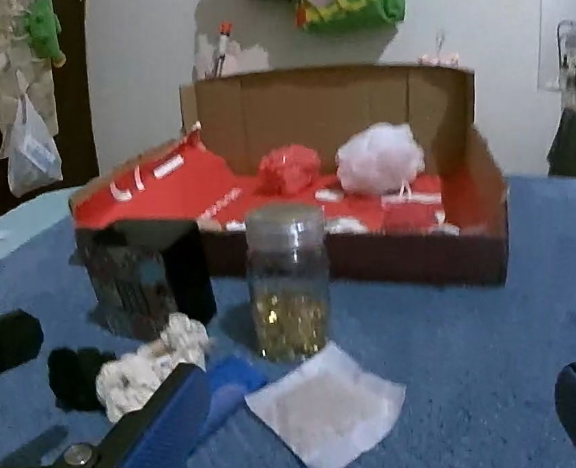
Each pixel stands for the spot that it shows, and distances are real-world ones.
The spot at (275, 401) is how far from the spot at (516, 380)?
4.6 in
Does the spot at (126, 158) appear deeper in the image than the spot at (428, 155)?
yes
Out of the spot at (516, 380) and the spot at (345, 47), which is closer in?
the spot at (516, 380)
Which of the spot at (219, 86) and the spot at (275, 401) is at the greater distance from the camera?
the spot at (219, 86)
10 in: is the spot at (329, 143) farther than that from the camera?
yes
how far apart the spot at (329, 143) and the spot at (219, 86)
6.5 in
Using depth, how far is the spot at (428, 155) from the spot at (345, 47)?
36.8 in
